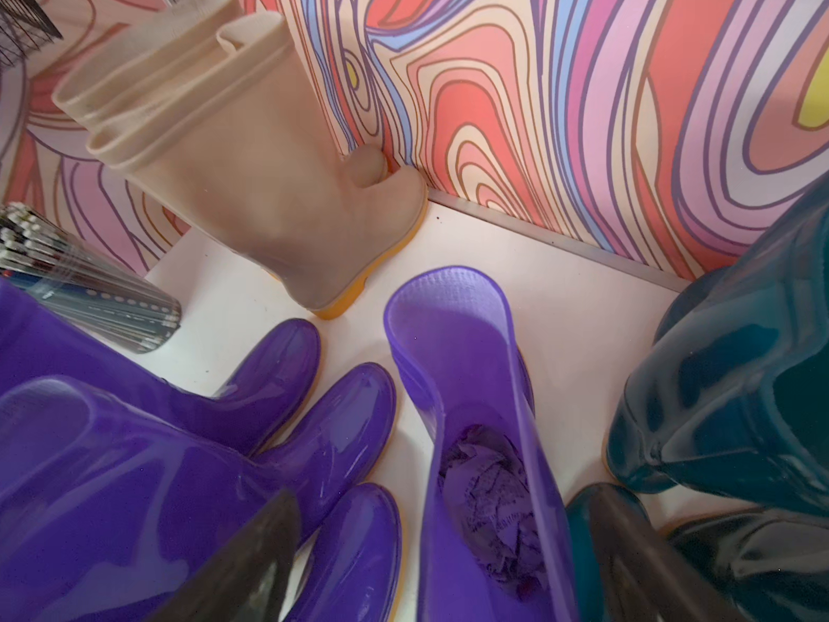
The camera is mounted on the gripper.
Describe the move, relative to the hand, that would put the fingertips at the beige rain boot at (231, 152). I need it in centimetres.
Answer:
left: 17.0 cm, up: 6.5 cm, forward: 23.1 cm
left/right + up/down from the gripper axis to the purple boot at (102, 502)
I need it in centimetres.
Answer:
left: 16.0 cm, down: 6.0 cm
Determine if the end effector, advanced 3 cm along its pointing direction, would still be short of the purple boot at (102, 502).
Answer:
yes
